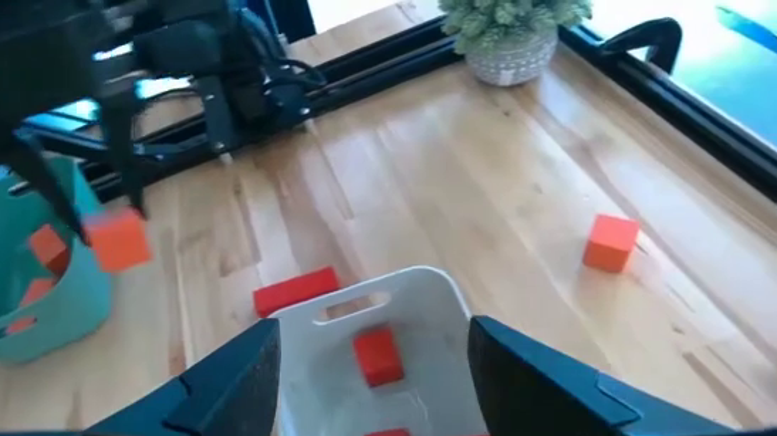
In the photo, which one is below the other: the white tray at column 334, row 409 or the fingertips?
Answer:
The white tray at column 334, row 409.
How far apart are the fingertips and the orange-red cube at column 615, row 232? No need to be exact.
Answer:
~31 cm.
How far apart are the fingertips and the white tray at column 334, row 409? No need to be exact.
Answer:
~26 cm.
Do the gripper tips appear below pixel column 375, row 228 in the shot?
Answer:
Yes.
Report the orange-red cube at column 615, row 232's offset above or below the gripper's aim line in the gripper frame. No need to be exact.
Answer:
5 cm down.
